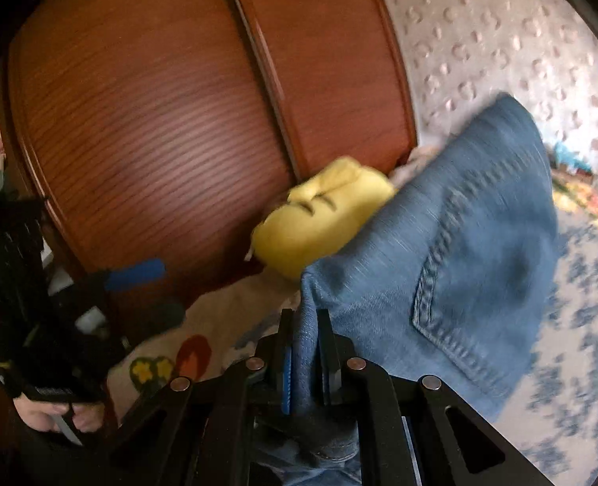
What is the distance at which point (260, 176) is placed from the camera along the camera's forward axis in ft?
2.183

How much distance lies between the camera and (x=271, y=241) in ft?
1.625

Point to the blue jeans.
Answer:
(444, 270)

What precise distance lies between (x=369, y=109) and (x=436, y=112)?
1.366m

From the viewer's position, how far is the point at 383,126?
3.182 ft

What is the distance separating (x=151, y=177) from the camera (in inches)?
19.26

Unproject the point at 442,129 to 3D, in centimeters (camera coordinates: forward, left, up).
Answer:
(176.4, -125.8, 102.5)

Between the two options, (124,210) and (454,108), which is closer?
(124,210)

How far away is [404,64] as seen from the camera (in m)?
0.911

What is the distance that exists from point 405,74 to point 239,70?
87.7 cm

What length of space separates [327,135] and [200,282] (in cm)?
63.4

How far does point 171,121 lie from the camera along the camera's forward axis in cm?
47.7

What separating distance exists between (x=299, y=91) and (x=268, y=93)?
14.6 centimetres

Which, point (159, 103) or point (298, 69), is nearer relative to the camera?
point (159, 103)

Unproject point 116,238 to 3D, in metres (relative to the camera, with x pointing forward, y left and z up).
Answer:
(0.471, 0.430, 0.020)

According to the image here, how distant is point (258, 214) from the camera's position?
69.9 cm

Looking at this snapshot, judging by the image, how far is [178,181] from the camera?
0.536 meters

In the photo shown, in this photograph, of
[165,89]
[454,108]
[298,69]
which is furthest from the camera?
[454,108]
